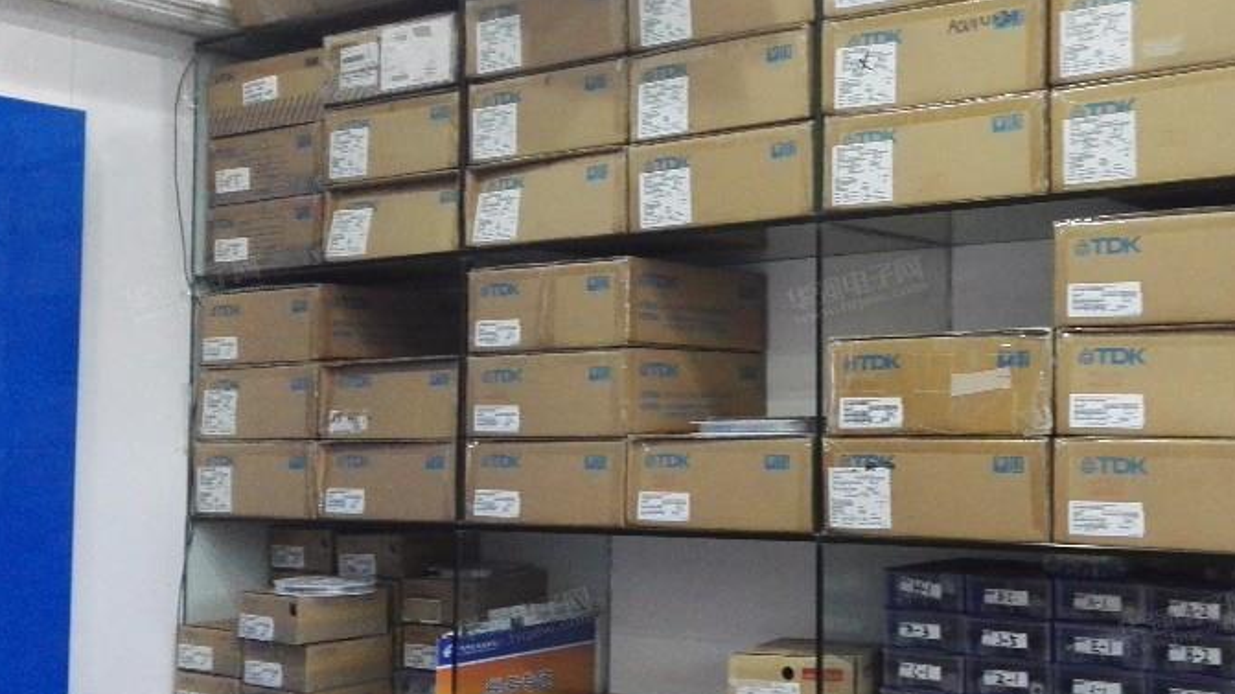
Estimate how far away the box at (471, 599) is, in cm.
293.2
